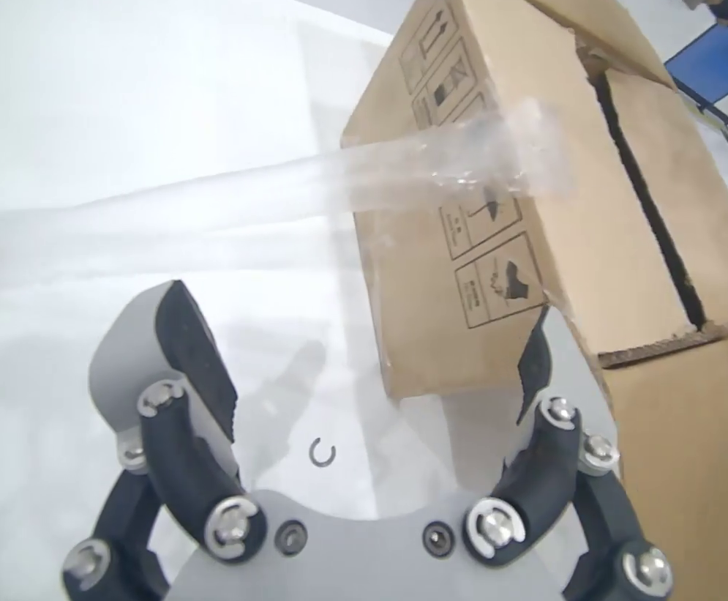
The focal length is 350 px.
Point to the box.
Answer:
(655,213)

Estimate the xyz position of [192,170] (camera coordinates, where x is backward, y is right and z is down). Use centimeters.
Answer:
(-25.2, -12.6, -9.6)

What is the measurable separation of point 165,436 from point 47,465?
0.17 m

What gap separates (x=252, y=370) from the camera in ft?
0.76

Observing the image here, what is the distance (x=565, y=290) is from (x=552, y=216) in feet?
0.11

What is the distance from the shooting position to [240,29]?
309 millimetres

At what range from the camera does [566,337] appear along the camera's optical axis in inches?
4.21

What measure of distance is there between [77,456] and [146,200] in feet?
0.52

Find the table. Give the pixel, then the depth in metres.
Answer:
[69,75], 0.232 metres

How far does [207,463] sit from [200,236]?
0.678 ft

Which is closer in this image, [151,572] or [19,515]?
[151,572]

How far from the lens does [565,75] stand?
0.20 metres

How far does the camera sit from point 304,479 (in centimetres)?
22.4

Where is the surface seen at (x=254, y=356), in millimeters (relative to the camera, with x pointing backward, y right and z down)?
(-233, -73, 37)

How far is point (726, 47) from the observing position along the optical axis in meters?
2.83

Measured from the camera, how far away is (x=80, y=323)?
0.644ft

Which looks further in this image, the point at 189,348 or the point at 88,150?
the point at 88,150

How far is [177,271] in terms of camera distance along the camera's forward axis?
0.23 m

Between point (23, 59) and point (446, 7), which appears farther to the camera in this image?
point (23, 59)

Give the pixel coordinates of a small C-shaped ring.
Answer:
(324, 452)
